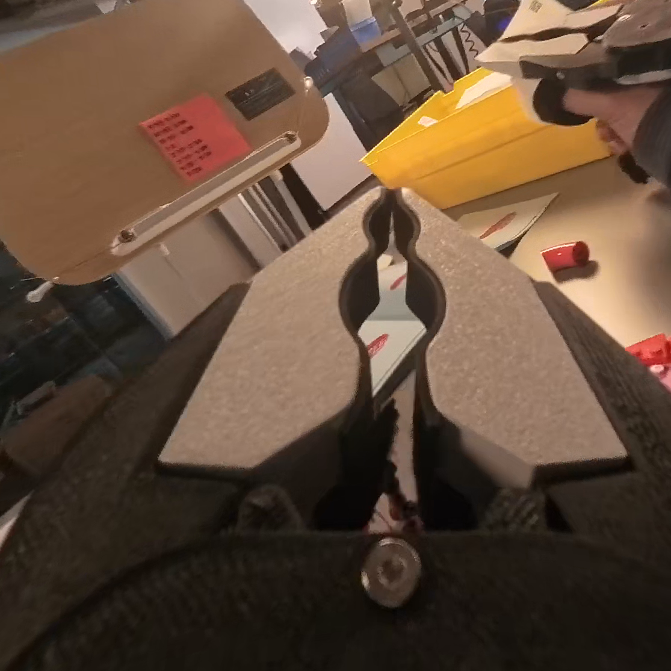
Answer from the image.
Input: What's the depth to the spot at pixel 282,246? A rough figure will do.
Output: approximately 484 cm
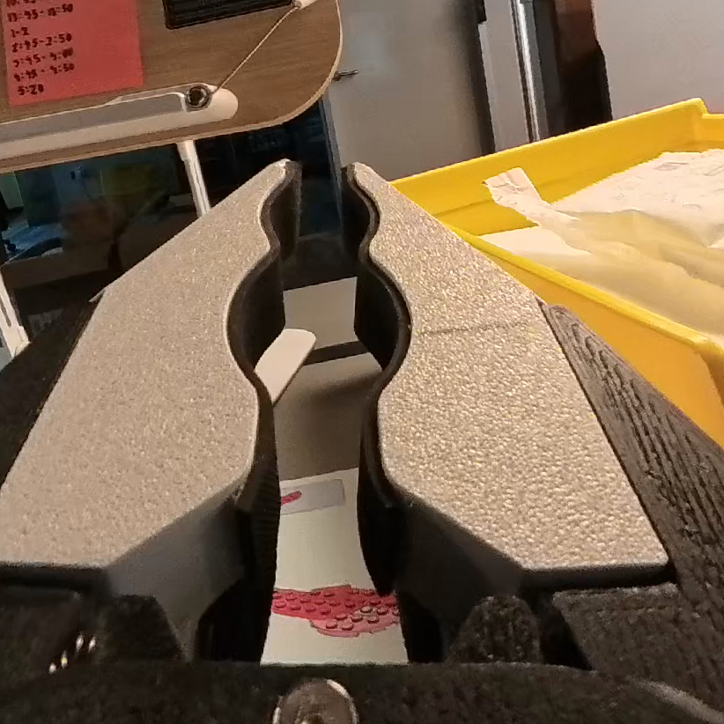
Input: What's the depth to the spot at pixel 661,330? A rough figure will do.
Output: approximately 15 cm
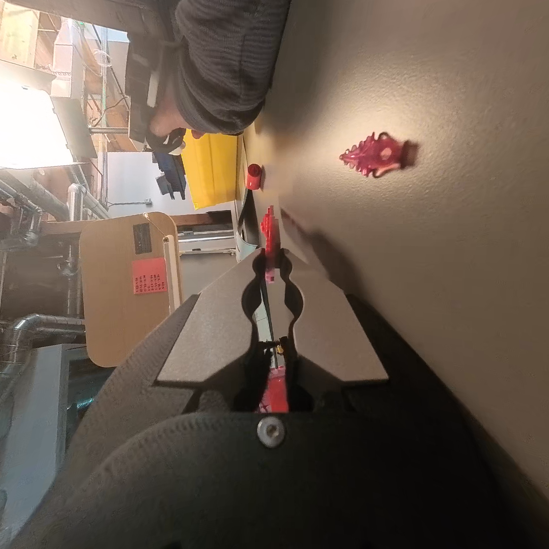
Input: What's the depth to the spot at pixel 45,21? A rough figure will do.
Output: approximately 390 cm
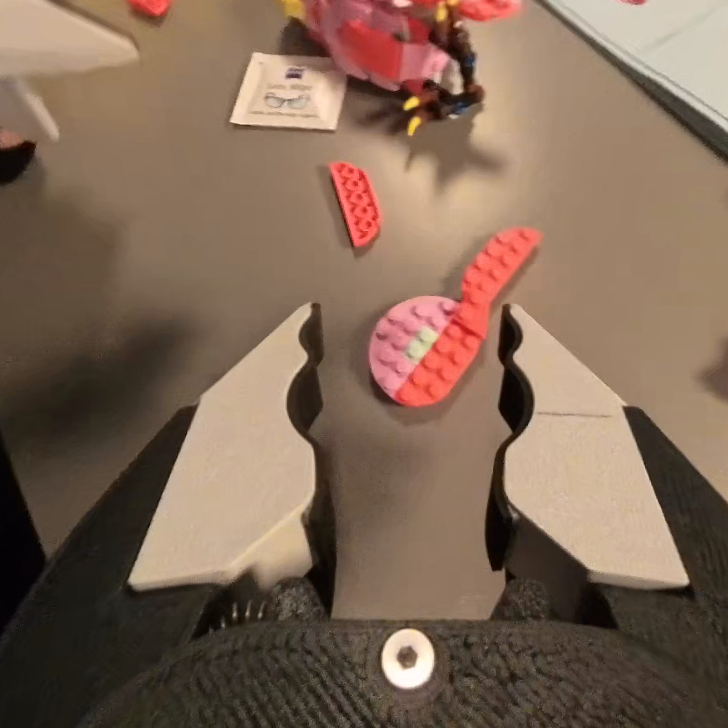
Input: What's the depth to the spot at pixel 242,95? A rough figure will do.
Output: approximately 24 cm
